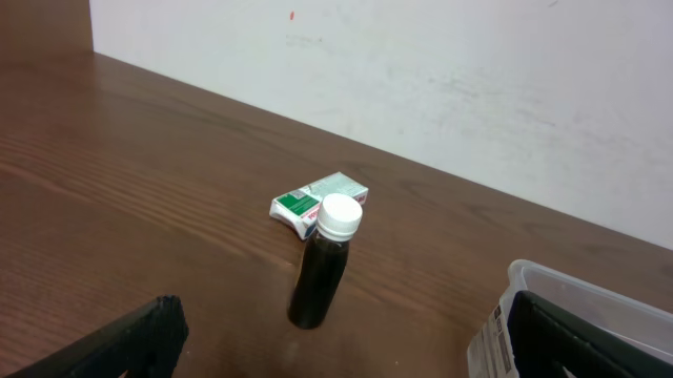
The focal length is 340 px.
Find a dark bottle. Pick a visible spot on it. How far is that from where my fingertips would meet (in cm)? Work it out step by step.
Where the fingertips would meet: pixel (335, 310), depth ≈ 9.5 cm
Dark bottle: pixel (340, 213), depth ≈ 23.0 cm
Forward = object depth - fingertip depth = 23.0 - 9.5 = 13.5 cm
Right of the fingertips ≈ 0.2 cm
Down from the fingertips ≈ -1.8 cm
Distance = √(forward² + right² + down²) = √(13.5² + 0.2² + (-1.8)²) = 13.6 cm
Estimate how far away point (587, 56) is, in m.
0.490
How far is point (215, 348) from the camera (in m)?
0.243
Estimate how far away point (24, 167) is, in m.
0.339
